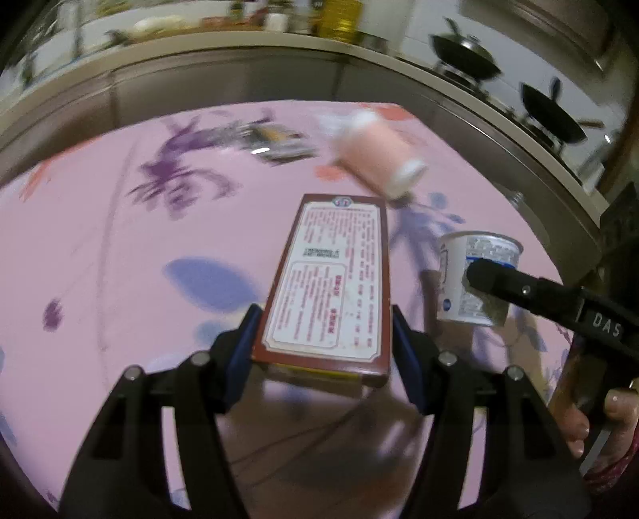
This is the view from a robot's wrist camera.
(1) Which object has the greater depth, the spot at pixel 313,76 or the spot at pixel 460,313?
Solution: the spot at pixel 313,76
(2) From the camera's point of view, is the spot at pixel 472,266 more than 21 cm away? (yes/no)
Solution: no
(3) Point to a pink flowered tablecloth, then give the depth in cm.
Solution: 119,260, 14 cm
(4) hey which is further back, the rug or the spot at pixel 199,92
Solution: not in this picture
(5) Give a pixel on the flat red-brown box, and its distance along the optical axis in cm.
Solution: 331,279, 11 cm
